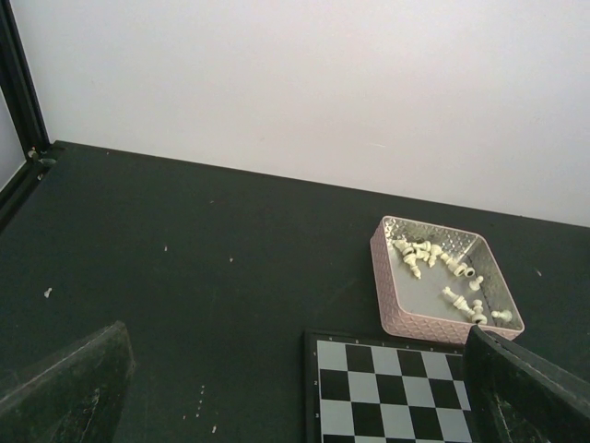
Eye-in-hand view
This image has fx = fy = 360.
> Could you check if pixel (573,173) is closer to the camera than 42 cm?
no
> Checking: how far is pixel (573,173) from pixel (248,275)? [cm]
about 65.2 cm
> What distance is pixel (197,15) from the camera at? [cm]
about 47.7 cm
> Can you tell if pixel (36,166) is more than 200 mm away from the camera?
yes
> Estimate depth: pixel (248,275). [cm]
about 46.8 cm
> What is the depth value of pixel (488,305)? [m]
about 0.508 m
